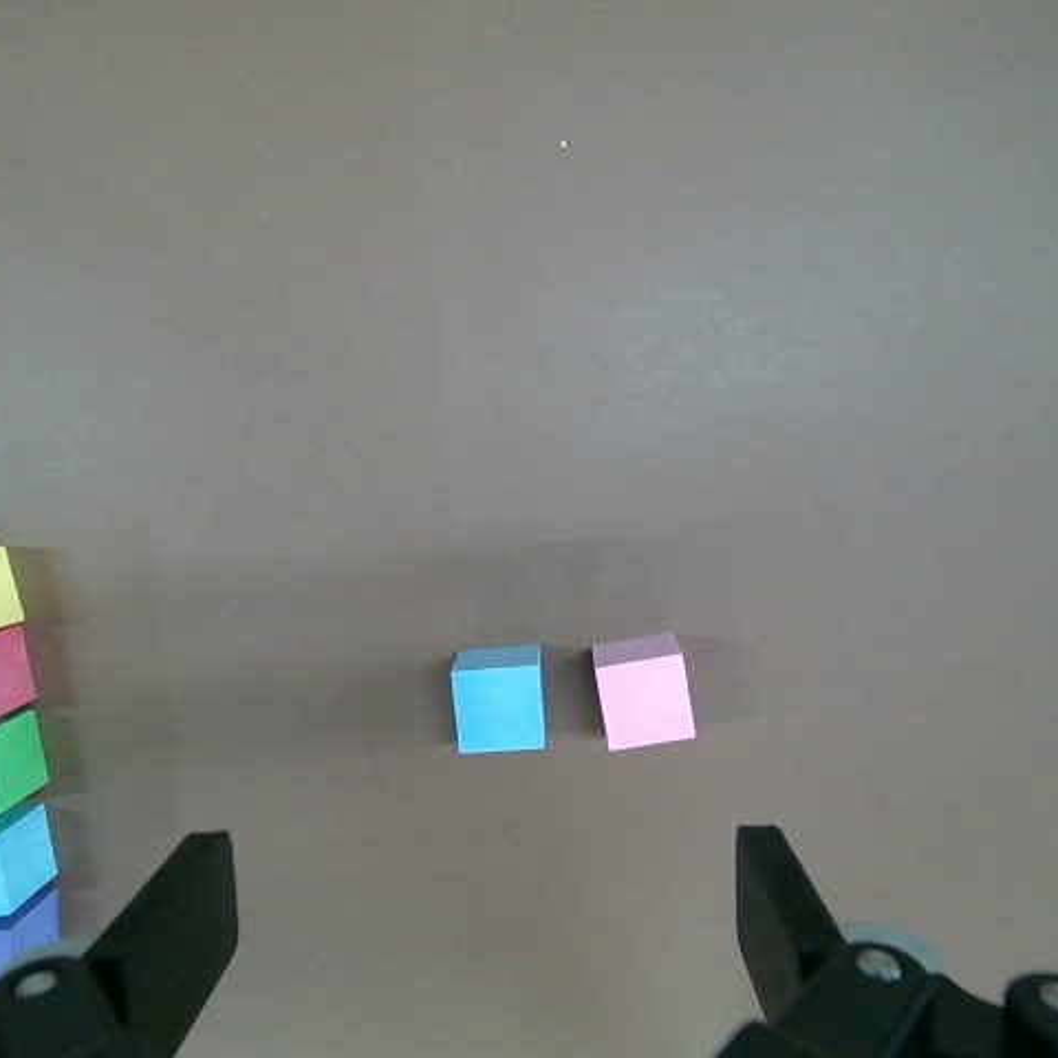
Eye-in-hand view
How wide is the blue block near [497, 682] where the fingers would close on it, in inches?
Something like 2.3 inches.
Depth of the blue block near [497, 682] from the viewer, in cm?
Maybe 58.8 centimeters.
